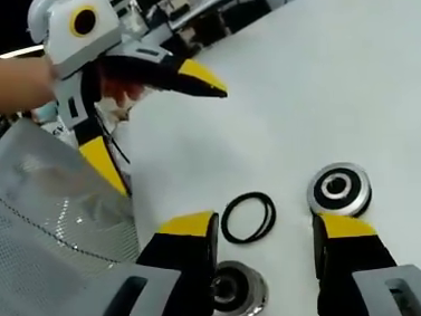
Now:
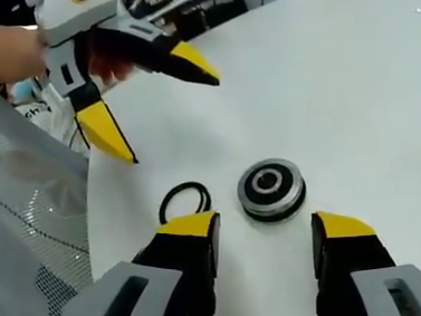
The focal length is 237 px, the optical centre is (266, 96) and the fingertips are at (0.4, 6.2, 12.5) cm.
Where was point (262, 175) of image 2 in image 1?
[331, 180]
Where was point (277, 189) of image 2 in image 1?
[345, 193]
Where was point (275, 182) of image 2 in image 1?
[341, 187]
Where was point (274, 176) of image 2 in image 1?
[342, 181]
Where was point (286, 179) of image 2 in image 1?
[354, 183]
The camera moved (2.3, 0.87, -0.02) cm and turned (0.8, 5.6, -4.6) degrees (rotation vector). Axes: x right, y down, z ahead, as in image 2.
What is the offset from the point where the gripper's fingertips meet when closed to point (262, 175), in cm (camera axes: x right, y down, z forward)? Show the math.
Same point in image 1: (331, 180)
Lens distortion: too large to triangulate
Depth by eye ~ 14.4 cm
Right of the camera ~ -0.2 cm
Down from the camera ~ 5.0 cm
Offset = (right, down, depth) - fingertips = (-0.2, 5.0, 14.4) - (0.4, 6.2, 12.5) = (-0.6, -1.2, 1.9) cm
Between the fingers? no
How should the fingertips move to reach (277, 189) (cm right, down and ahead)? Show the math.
Same point in image 1: (345, 193)
Lens distortion: too large to triangulate
Depth by eye ~ 13.3 cm
Right of the camera ~ 0.7 cm
Down from the camera ~ 5.5 cm
Offset = (right, down, depth) - fingertips = (0.7, 5.5, 13.3) - (0.4, 6.2, 12.5) = (0.3, -0.7, 0.8) cm
Between the fingers? maybe
